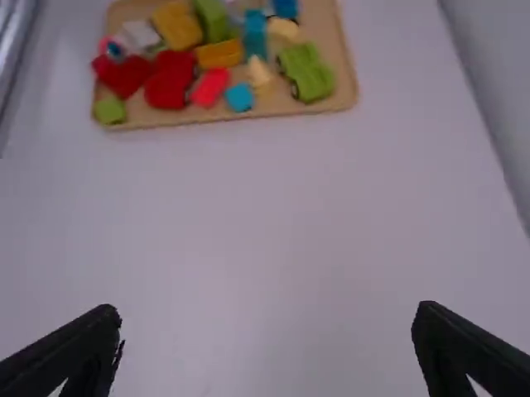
To extend this photo's scene beyond the gripper, continuing away from the red car located at (214,83), should I add canvas on the left or right edge?
Options: right | left
-> right
Would the left-right distance between the red car located at (214,83) and the green car located at (311,78) start shrinking if the red car located at (214,83) rolled toward the right of the picture?
Options: no | yes
-> yes
